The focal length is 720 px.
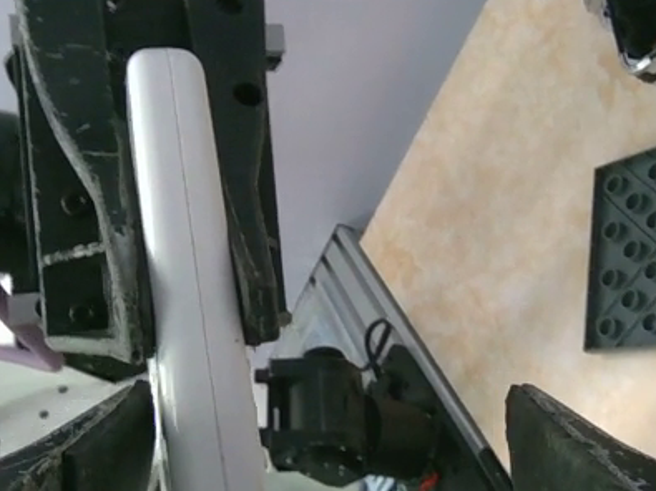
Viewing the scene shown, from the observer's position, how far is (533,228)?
1.778 feet

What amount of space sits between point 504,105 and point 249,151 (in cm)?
48.2

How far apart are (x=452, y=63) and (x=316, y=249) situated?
9.87 inches

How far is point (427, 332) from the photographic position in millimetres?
624

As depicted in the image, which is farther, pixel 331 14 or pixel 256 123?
pixel 331 14

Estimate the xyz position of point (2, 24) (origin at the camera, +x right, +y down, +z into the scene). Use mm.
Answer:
(-271, -184, 620)

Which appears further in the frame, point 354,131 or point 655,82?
point 354,131

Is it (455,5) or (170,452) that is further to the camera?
(455,5)

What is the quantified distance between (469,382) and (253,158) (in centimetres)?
42.6

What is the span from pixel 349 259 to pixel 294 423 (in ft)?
0.993

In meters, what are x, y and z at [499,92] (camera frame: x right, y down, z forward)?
(0.149, -0.132, 0.629)

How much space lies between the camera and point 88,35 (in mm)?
192

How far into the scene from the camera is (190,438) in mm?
120

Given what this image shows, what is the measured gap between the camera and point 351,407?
50.4 centimetres

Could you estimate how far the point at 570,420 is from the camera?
115 mm

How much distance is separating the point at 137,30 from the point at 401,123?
0.584 meters

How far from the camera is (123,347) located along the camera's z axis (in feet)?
0.441

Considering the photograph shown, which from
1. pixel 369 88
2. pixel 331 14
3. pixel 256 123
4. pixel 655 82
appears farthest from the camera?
pixel 369 88

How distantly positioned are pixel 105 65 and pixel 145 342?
89 mm

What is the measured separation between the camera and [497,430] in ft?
1.691

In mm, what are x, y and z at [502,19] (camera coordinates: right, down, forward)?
(157, -201, 652)

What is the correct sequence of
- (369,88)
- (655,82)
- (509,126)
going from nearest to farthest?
(655,82) < (509,126) < (369,88)

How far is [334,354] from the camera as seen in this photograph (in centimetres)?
53.5
